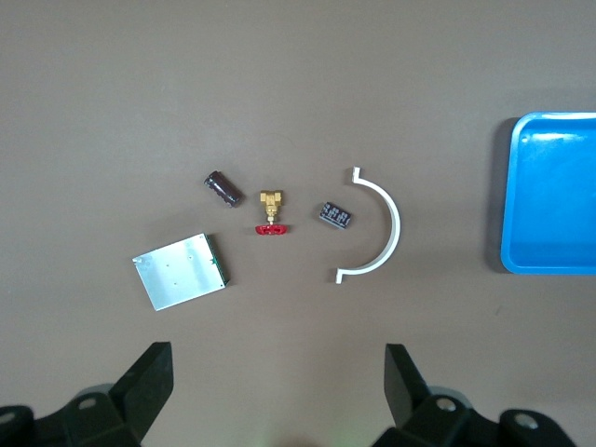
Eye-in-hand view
object width the metal plate @ x=179, y=272 ... 5 inches
